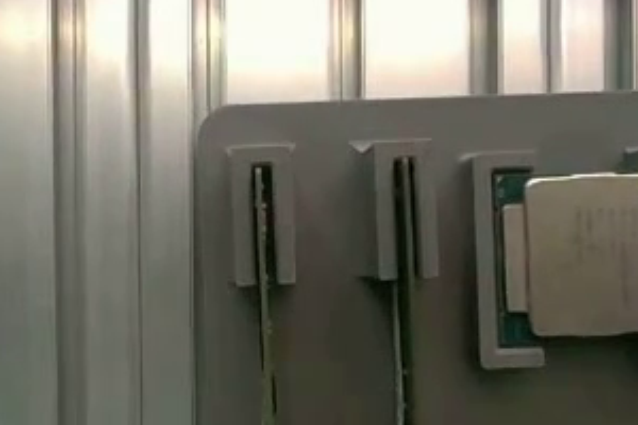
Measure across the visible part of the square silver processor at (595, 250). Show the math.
Actual span ≈ 4.2 cm
Endpoints: (589, 175), (603, 334)
Span in the image = √((603 − 589)² + (334 − 175)²) = 160 px
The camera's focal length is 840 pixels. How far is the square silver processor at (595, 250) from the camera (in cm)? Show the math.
Distance from the camera = focal length × actual span / span in the image = 840 × 4.2 / 160 = 22.1 cm
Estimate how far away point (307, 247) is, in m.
0.234
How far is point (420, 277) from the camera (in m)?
0.212
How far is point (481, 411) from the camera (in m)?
0.235
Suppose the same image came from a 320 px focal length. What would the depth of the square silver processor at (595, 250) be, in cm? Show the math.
Distance from the camera = focal length × actual span / span in the image = 320 × 4.2 / 160 = 8.4 cm
